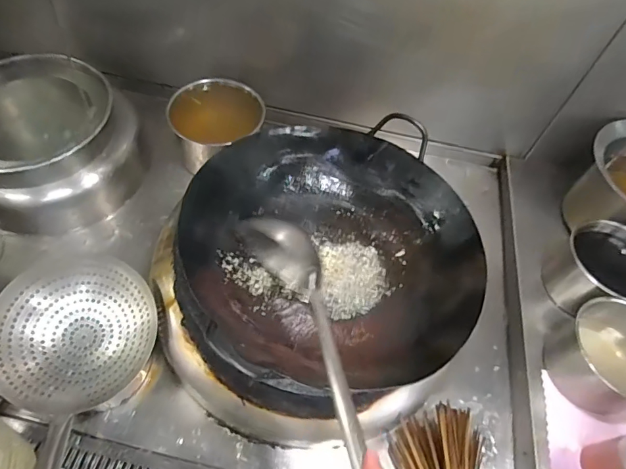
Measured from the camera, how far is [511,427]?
2.444 feet

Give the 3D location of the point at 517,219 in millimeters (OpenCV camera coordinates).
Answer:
(414, -30, 927)

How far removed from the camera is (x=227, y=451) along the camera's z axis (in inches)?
26.53

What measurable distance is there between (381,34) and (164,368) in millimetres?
805

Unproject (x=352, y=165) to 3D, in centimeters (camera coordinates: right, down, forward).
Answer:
(6.7, -12.1, 78.0)

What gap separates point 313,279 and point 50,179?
1.891 feet

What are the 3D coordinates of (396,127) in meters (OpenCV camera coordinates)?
(0.138, -0.180, 0.749)

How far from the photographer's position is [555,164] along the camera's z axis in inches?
39.86

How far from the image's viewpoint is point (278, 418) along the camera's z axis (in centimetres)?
70.6

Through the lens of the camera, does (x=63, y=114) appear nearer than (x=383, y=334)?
No

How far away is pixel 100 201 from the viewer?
34.69 inches

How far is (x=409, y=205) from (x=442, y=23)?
0.43m

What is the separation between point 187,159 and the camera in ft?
3.01

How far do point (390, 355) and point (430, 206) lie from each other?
26.5 cm

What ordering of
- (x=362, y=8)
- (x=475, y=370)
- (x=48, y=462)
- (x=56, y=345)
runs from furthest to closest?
(x=362, y=8)
(x=475, y=370)
(x=56, y=345)
(x=48, y=462)

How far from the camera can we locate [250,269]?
0.68 meters

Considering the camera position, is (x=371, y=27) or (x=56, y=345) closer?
(x=56, y=345)

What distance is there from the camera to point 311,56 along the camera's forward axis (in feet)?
3.42

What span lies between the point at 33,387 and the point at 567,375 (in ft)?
2.71

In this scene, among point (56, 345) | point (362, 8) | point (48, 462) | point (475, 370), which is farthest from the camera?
point (362, 8)

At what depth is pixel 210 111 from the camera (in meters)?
0.90

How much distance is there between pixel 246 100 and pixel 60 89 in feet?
1.17

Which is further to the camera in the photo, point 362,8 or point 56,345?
point 362,8
